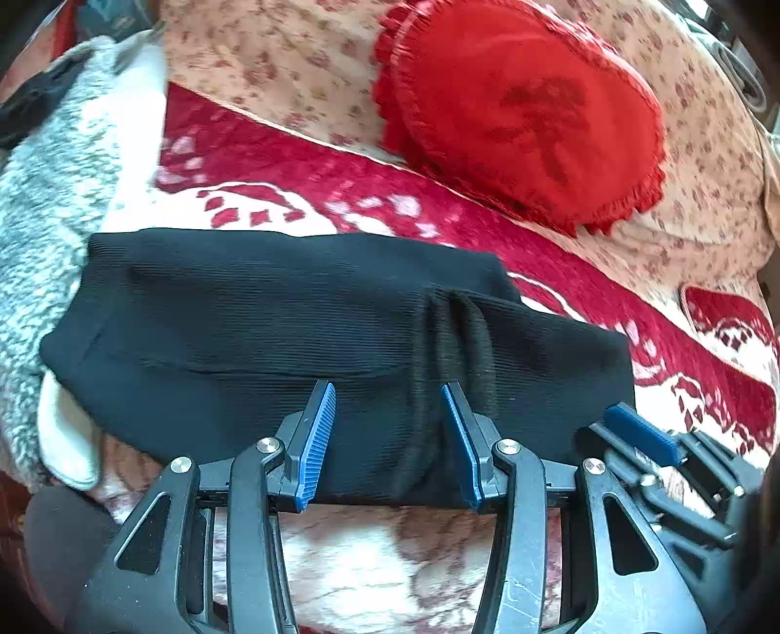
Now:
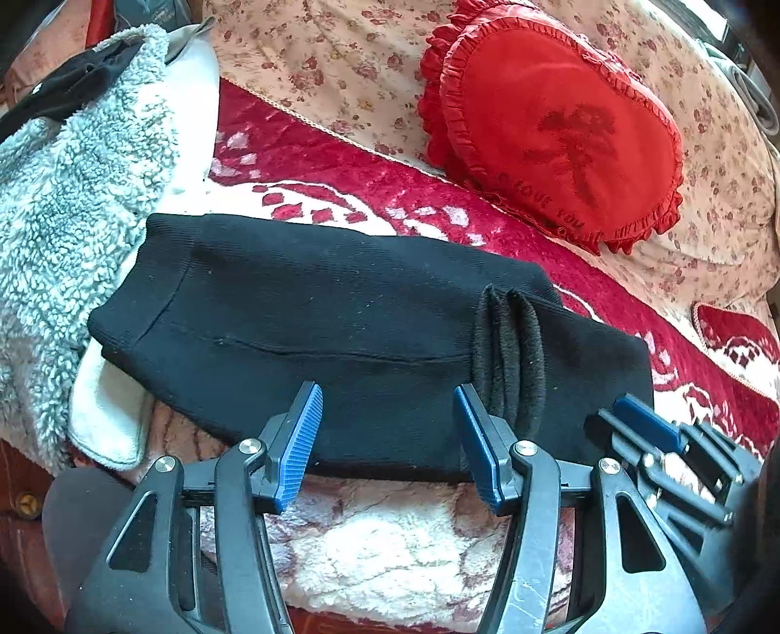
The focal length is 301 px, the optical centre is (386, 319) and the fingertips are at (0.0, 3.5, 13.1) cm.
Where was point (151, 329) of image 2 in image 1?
[88, 355]
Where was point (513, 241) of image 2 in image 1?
[472, 228]
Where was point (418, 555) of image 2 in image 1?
[364, 576]
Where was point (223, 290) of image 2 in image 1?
[154, 309]
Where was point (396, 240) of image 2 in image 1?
[331, 239]
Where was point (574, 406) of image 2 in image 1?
[536, 420]
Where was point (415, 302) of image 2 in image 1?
[341, 309]
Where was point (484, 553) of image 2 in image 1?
[438, 575]
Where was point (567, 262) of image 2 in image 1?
[537, 248]
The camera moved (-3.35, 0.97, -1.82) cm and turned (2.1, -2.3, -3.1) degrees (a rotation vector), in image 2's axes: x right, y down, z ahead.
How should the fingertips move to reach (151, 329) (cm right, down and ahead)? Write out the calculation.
Same point in image 1: (88, 355)
Lens distortion: too large to triangulate
Depth ≈ 12.9 cm
Right of the camera ≈ -12.9 cm
Down from the camera ≈ 0.5 cm
From the fingertips = (right, down, depth) - fingertips = (-12.9, 0.5, 12.9) - (0.0, 3.5, 13.1) = (-12.9, -3.0, -0.2) cm
Between the fingers? no
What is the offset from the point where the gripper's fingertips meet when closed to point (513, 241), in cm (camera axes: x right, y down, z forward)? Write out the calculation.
Same point in image 1: (472, 228)
Lens distortion: too large to triangulate
Depth ≈ 26.9 cm
Right of the camera ≈ 12.4 cm
Down from the camera ≈ -7.7 cm
From the fingertips = (right, down, depth) - fingertips = (12.4, -7.7, 26.9) - (0.0, 3.5, 13.1) = (12.4, -11.2, 13.8) cm
Between the fingers? no
